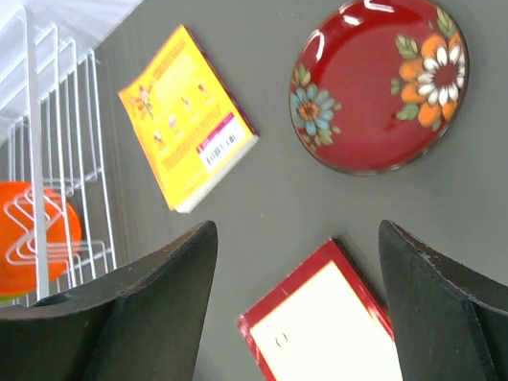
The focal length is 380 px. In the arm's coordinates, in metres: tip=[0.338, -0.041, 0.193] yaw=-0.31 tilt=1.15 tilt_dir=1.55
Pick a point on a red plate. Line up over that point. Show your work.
Red plate: at (380, 78)
Spot straight below the gripper: (417, 240)
Offset right in the image ≈ -0.022 m
Offset up in the image ≈ 0.137 m
Image right, in the arm's axes = (cos(yaw), sin(yaw)) = (cos(-0.31), sin(-0.31)) = (0.952, -0.305)
Image up, in the arm's axes = (-sin(yaw), cos(yaw)) = (0.305, 0.952)
Move = offset right * image right + offset up * image up = -0.022 * (0.952, -0.305) + 0.137 * (0.305, 0.952) = (0.021, 0.137) m
Target = tip + move = (0.338, -0.041) + (0.021, 0.137) = (0.359, 0.096) m
Distance to move = sqrt(0.021^2 + 0.137^2) = 0.139 m
Lined up already (within 0.02 m)? 0.139 >= 0.02, so no
